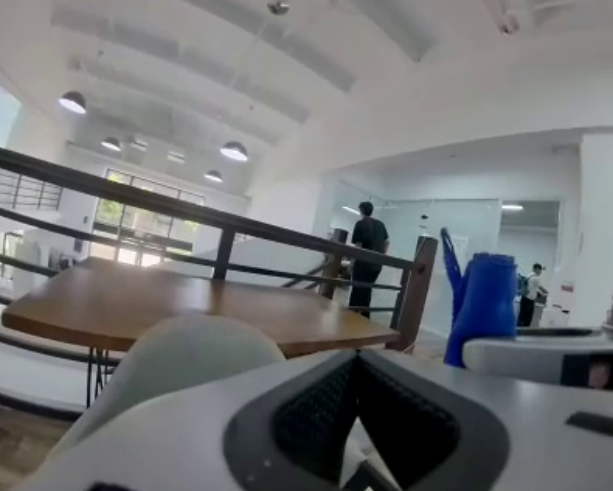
* **the spot at pixel (182,154) depth (feet):** 20.4
* **direct distance the spot at pixel (174,75)–the spot at pixel (467,176) (feet):** 19.5
* **viewer distance to the spot at pixel (177,167) (feet):** 20.5
* **the spot at pixel (174,75) depth estimate (feet):** 12.9
